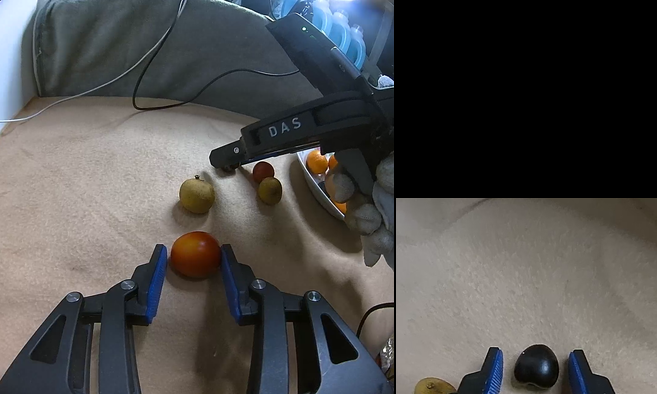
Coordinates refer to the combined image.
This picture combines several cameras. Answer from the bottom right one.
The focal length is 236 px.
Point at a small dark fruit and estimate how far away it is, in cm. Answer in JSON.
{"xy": [536, 372], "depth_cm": 11.2}
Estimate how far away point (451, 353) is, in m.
0.143
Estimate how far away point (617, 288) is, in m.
0.132
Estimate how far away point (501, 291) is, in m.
0.149
